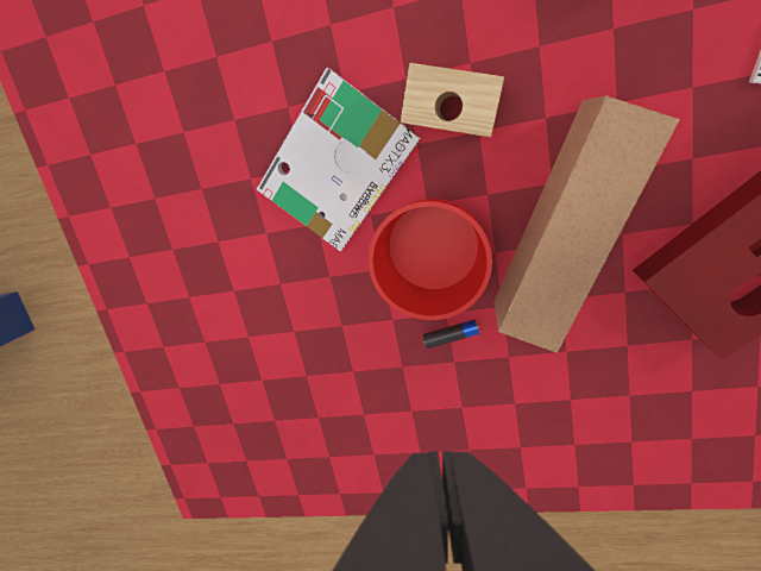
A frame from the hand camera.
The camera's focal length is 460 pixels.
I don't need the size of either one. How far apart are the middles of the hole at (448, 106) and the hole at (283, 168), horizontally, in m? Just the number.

0.148

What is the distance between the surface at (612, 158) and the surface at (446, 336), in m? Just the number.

0.196

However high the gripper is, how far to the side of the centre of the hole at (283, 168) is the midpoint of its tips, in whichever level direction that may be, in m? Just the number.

0.161

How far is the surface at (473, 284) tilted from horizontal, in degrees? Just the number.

83

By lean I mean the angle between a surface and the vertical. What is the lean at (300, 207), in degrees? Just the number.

90

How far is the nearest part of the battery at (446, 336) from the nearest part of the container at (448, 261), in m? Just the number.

0.031

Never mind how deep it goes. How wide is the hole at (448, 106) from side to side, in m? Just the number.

0.018

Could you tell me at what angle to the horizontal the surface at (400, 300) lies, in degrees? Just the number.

84

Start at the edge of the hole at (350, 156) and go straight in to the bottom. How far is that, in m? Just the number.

0.004

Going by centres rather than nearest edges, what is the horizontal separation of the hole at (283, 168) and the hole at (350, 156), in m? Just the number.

0.060

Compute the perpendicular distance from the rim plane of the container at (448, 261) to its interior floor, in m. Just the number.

0.048

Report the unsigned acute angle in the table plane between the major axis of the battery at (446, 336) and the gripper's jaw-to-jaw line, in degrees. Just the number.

19

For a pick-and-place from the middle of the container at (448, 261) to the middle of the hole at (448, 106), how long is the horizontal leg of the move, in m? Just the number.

0.113

